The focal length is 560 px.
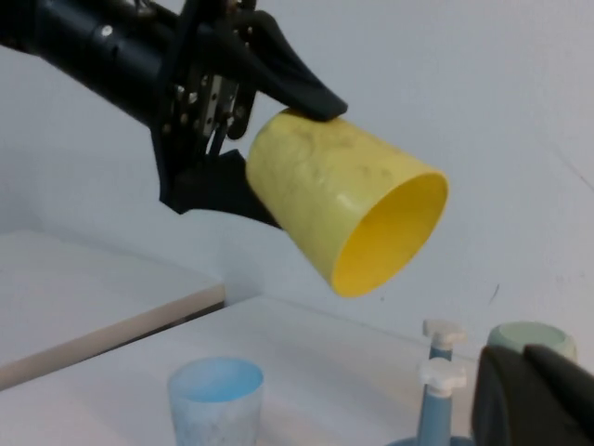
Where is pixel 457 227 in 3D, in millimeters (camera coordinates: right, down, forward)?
(184, -9, 642)

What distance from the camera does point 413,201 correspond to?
27.7 centimetres

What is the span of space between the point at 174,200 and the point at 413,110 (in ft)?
1.270

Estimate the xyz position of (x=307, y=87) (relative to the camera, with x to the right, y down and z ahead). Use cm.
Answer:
(0.6, -7.1, 27.4)

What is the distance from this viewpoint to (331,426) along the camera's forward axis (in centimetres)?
52.3

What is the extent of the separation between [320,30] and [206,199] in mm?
427

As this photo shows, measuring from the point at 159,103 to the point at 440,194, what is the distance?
0.151 m

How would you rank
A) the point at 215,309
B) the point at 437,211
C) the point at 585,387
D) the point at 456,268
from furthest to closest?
1. the point at 215,309
2. the point at 456,268
3. the point at 437,211
4. the point at 585,387

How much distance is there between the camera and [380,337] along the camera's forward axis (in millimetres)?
687

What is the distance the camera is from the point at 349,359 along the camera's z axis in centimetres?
63.9

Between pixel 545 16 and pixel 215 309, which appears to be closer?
pixel 545 16

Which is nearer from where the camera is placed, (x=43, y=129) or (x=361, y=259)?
(x=361, y=259)

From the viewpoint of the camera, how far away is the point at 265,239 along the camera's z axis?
810 mm

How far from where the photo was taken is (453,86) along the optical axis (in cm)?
60.4

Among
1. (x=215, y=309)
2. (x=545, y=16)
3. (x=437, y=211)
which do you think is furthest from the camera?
(x=215, y=309)

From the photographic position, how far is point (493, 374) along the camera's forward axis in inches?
4.17

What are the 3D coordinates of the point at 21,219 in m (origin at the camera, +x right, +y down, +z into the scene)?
(-0.573, -0.032, 1.191)

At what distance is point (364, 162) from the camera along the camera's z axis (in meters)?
0.246

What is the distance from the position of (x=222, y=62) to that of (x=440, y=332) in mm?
246

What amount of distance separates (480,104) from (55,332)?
0.584m

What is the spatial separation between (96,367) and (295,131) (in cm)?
46.8

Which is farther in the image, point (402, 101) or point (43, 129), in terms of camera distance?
point (43, 129)

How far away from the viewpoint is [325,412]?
1.782 ft
